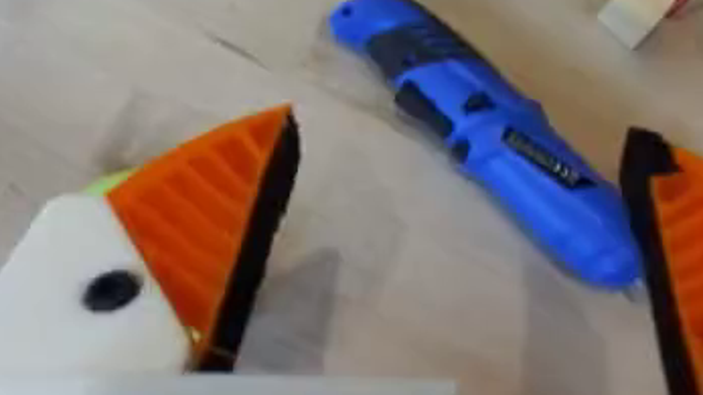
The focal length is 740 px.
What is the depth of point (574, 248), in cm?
35.2
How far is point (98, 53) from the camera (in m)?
0.38
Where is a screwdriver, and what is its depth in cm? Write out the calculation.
Pixel: (497, 144)
Edge pixels: (462, 169), (531, 100)
Apparent span = sqrt((531 - 462)^2 + (169 - 100)^2) = 98 px
True span ≈ 4.9 cm
Distance from the camera = focal length * true span / apparent span = 740 * 4.9 / 98 = 37.0 cm
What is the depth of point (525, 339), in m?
0.37
